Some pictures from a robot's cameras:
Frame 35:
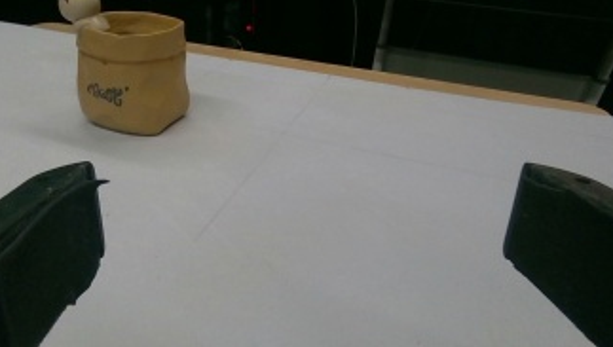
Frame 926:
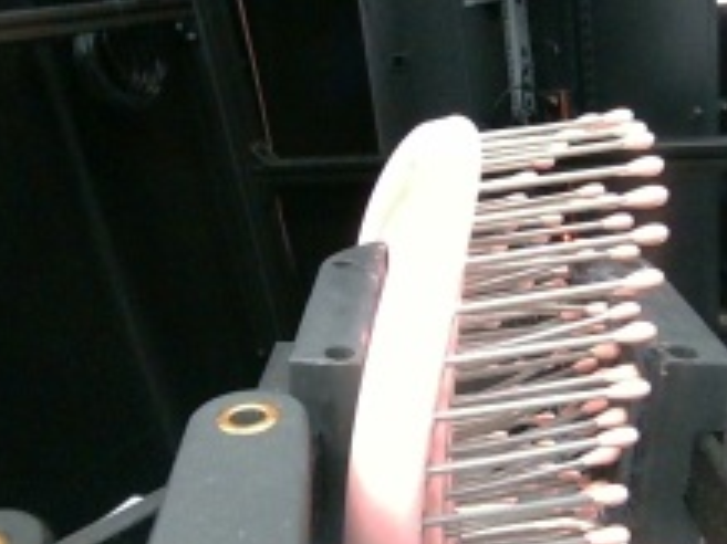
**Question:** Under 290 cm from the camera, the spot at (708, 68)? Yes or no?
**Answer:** Yes.

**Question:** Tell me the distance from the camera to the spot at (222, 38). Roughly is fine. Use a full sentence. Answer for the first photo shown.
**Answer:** In camera coordinates, the spot at (222, 38) has a depth of 195 cm.

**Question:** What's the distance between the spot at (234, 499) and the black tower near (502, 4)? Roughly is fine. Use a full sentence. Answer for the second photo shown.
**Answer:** As the crow flies, the spot at (234, 499) to the black tower near (502, 4) is 195 cm.

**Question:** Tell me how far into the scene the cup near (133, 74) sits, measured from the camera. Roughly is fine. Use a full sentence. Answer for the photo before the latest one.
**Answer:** Seen from the camera, the cup near (133, 74) lies at a depth of 28 cm.

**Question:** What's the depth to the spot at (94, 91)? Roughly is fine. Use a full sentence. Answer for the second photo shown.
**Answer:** By my estimate, the spot at (94, 91) is 123 cm from the camera.

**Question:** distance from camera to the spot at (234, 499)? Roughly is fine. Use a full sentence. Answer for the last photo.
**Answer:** In camera coordinates, the spot at (234, 499) has a depth of 6 cm.

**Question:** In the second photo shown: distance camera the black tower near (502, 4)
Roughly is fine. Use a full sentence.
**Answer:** The depth of the black tower near (502, 4) is 184 cm.

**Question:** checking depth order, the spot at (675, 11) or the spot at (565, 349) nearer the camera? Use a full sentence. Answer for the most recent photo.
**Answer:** For the spot at (675, 11) versus the spot at (565, 349), closer to the camera is the spot at (565, 349).

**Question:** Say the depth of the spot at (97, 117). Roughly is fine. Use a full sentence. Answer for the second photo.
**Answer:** The camera is separated from the spot at (97, 117) by 124 cm.

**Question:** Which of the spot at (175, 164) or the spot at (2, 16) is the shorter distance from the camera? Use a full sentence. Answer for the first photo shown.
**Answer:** Of the spot at (175, 164) and the spot at (2, 16), the shallower in depth is the spot at (175, 164).

